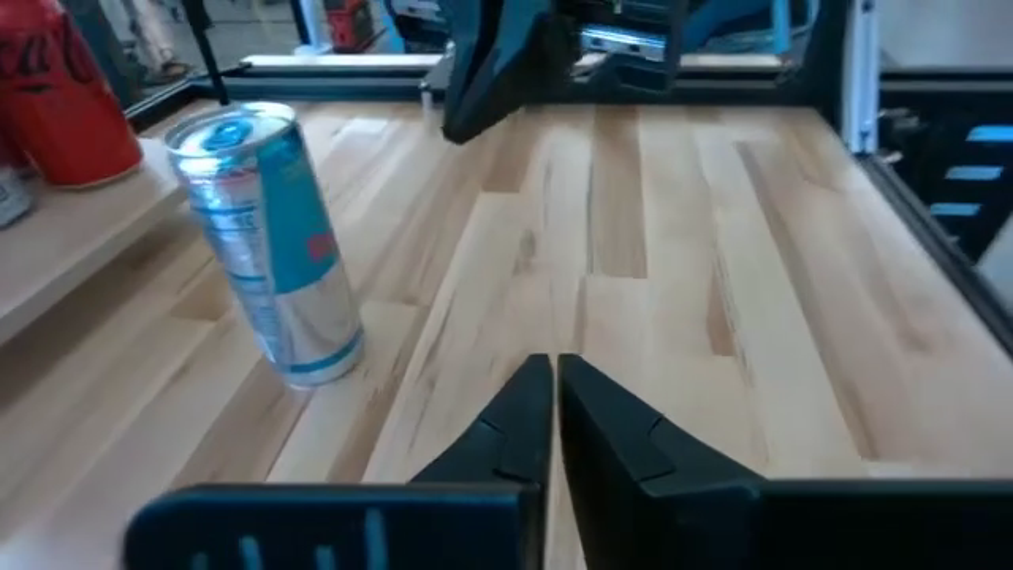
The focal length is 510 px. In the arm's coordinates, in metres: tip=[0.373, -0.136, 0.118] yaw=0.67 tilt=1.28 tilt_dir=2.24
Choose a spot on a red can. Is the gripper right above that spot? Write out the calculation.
Red can: pixel (65, 117)
Spot straight below the gripper: below the picture
Error right in the picture ≈ -0.304 m
Error up in the picture ≈ 0.259 m
Picture right, in the arm's axes = (cos(yaw), sin(yaw)) = (cos(0.67), sin(0.67)) = (0.784, 0.621)
Picture up, in the arm's axes = (-sin(yaw), cos(yaw)) = (-0.621, 0.784)
Move = error right × picture right + error up × picture up = -0.304 × (0.784, 0.621) + 0.259 × (-0.621, 0.784) = (-0.399, 0.014) m
New position = tip + move = (0.373, -0.136) + (-0.399, 0.014) = (-0.026, -0.122) m
Length of the move = √((-0.399)² + 0.014²) = 0.399 m
Lined up (within 0.02 m)? 0.399 ≥ 0.02, so no
